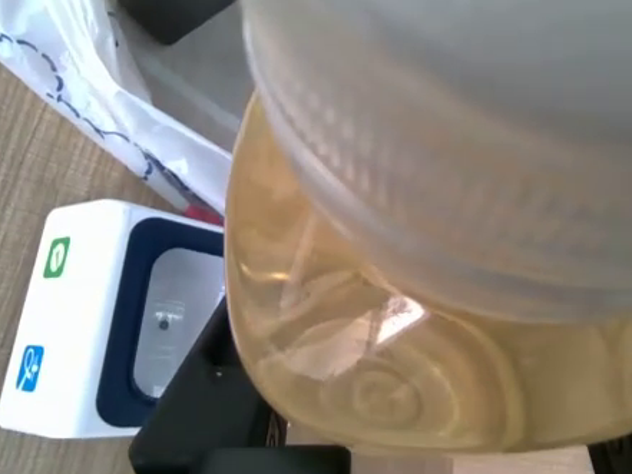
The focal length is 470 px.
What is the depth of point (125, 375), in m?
0.191
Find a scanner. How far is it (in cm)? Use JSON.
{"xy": [136, 325], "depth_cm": 19.6}
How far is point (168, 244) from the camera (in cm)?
20.8
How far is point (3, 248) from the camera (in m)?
0.209
